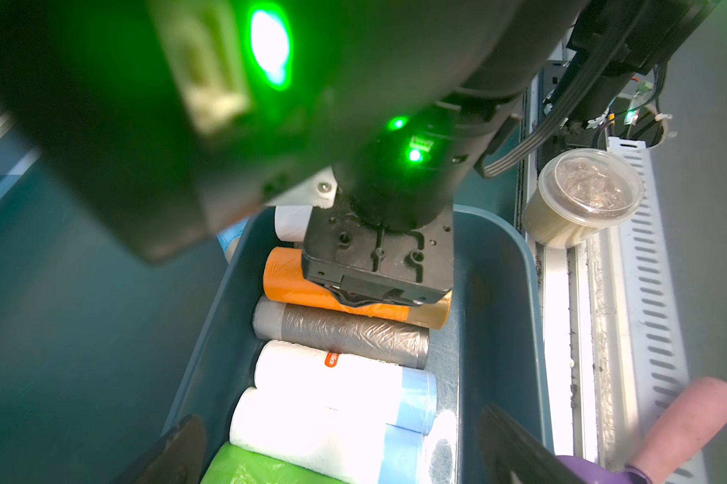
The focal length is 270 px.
(1) When the green roll near (238, 466) is pulled away from the dark grey roll near (378, 338), which side of the green roll near (238, 466) goes last, left or right?
1) left
2) right
Solution: 2) right
(2) Is it accurate to tell a viewer of this photo that the green roll near (238, 466) sits on the right side of the dark grey roll near (378, 338)?
1) no
2) yes
Solution: 1) no
(3) Reading the image line by line, starting at the top like a page of text, which of the green roll near (238, 466) or the dark grey roll near (378, 338) comes earlier?
1) the dark grey roll
2) the green roll
Solution: 1) the dark grey roll
